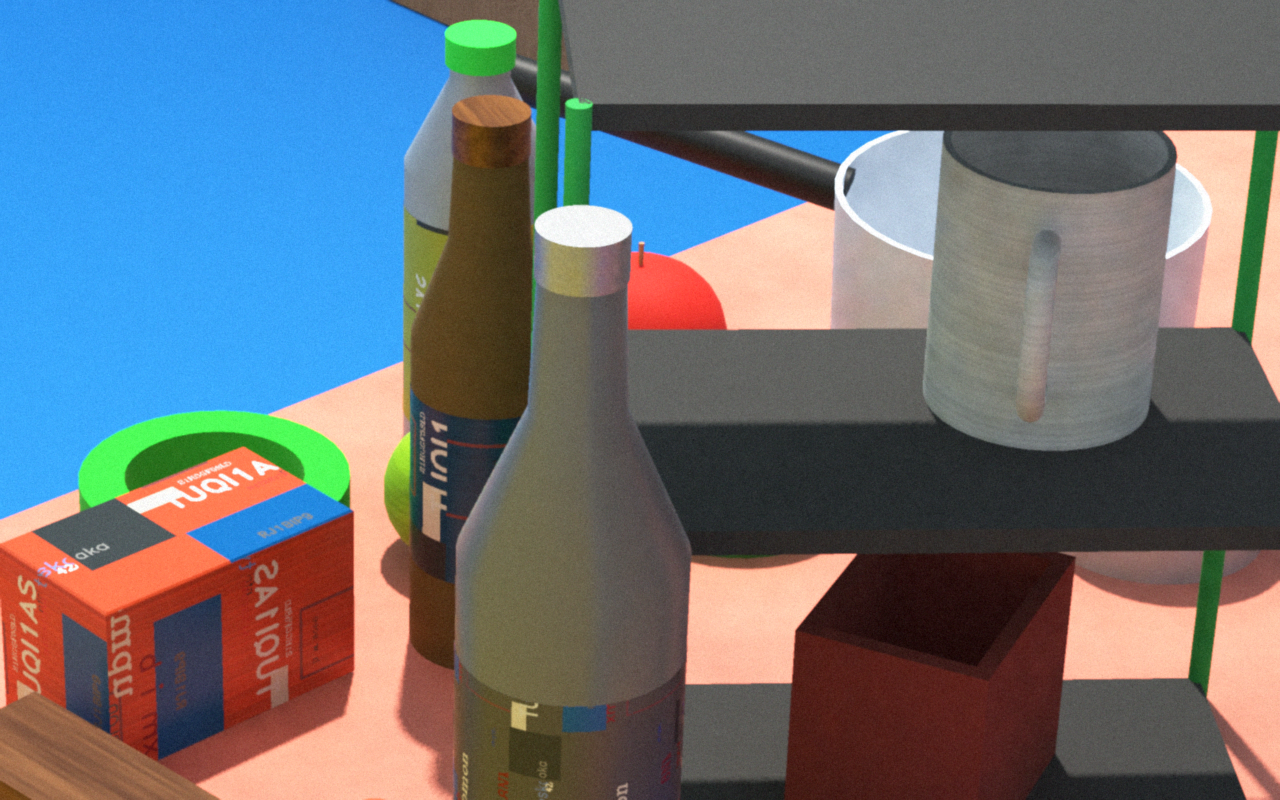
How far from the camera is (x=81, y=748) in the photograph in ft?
4.380

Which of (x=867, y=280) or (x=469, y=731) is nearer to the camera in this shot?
(x=469, y=731)

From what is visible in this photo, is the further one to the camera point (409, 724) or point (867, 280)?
point (867, 280)

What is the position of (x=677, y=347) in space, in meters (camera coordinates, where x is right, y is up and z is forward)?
(0.014, 0.019, 1.351)

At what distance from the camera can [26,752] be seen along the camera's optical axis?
4.368ft

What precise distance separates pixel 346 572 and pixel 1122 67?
1.314ft

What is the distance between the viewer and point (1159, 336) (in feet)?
4.502

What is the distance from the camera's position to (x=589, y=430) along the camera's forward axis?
1.140m

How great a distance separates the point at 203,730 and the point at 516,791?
25.8 cm

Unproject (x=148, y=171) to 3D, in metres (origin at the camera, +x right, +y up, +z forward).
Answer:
(-0.449, 0.209, 3.339)

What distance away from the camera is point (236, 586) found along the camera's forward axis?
1.389m

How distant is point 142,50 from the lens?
11.778ft

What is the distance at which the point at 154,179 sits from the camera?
3.324m

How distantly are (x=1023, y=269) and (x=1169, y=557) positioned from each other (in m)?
0.307

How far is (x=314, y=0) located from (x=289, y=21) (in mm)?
62

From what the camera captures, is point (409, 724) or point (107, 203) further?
point (107, 203)

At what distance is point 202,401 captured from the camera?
2.951 meters
